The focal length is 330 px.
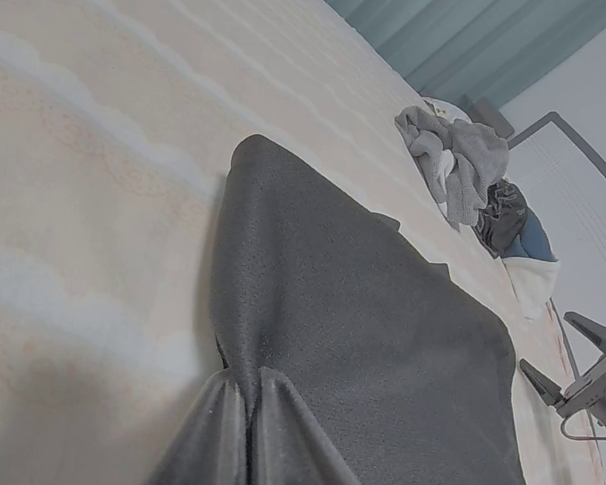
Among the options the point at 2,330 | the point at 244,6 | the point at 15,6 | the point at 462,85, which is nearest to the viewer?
the point at 2,330

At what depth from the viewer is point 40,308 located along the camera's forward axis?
0.230ft

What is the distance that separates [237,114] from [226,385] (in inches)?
6.01

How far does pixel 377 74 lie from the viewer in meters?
0.706

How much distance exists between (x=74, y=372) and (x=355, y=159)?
0.265 m

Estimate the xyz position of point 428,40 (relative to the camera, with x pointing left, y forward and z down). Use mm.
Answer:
(-604, 1334, -900)

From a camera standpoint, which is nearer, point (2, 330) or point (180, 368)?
point (2, 330)

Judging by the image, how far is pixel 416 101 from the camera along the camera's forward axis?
1.012 metres

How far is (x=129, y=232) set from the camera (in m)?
0.101

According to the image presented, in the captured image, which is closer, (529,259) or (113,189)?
(113,189)

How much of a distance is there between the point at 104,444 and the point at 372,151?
0.329 meters

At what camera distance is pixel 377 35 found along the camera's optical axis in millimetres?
1322

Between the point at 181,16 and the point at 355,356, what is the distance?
0.242m

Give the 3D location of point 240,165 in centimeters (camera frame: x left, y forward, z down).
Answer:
(2.8, 14.4, -3.4)

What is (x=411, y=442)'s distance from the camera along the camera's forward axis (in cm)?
15.2

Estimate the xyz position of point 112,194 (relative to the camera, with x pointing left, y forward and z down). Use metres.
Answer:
(0.065, 0.101, -0.015)

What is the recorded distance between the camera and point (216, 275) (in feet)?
0.377

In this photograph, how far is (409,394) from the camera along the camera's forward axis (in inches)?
6.61

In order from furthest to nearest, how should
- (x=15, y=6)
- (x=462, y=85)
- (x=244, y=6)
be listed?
(x=462, y=85) > (x=244, y=6) > (x=15, y=6)

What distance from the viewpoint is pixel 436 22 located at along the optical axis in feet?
4.146

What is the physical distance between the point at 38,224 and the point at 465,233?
0.535 metres

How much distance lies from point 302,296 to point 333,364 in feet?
0.103

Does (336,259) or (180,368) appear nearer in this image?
(180,368)
